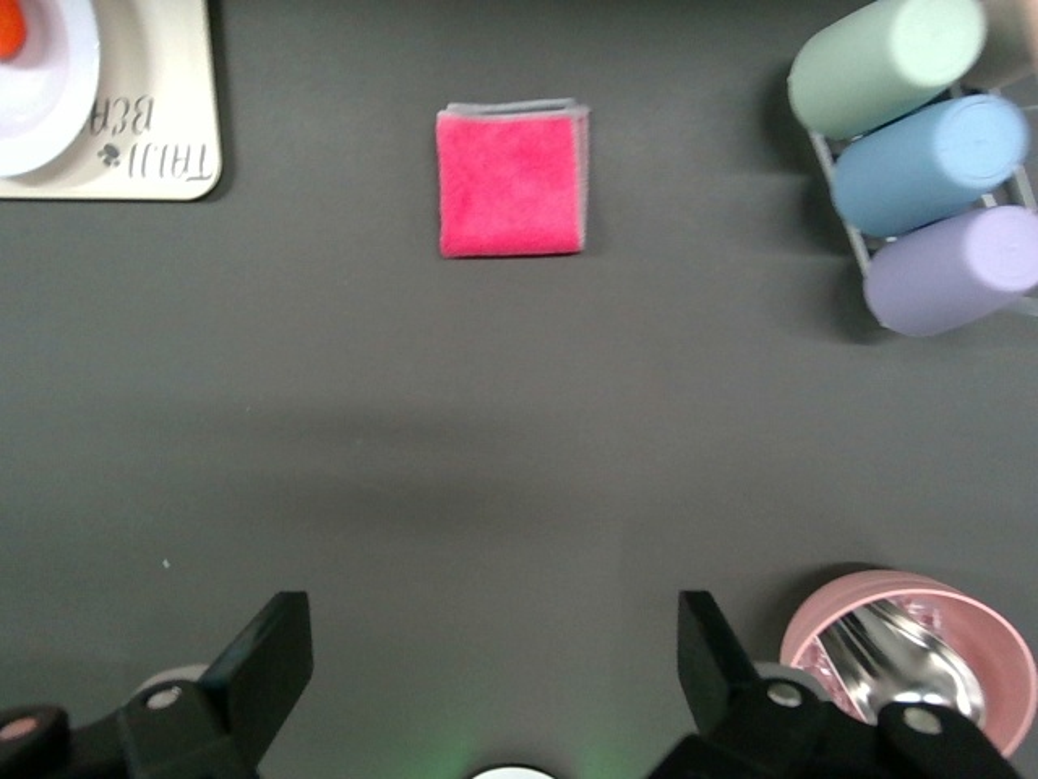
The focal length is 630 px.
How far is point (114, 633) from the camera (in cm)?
66.6
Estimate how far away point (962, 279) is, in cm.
38.1
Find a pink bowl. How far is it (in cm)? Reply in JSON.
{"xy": [975, 632], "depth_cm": 52.7}
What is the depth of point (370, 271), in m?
0.555
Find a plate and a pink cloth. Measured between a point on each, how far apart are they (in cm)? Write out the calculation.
Plate: at (49, 85), depth ≈ 54.3 cm
Pink cloth: at (513, 158), depth ≈ 50.5 cm
Gap in the image plane ≈ 41.3 cm
Depth gap = 54.3 − 50.5 = 3.8 cm
Straight-line distance = √(gap in the image plane² + depth gap²) = √(41.3² + 3.8²) = 41.5 cm
